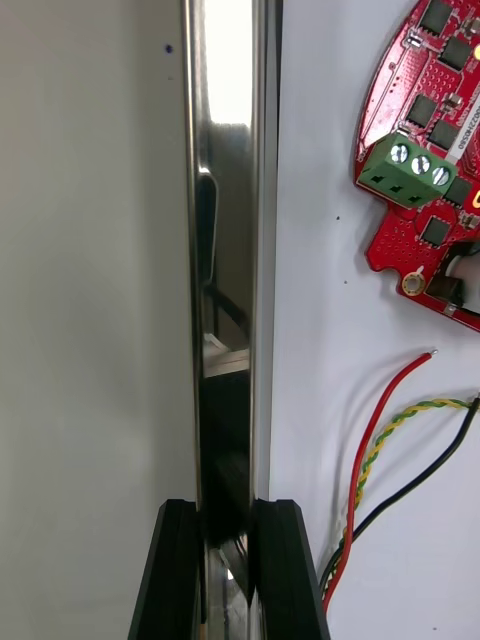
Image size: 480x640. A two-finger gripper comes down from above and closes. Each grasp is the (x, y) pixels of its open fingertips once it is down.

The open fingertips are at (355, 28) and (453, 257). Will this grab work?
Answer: No

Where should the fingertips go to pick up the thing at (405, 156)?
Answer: [[364, 118], [431, 222]]

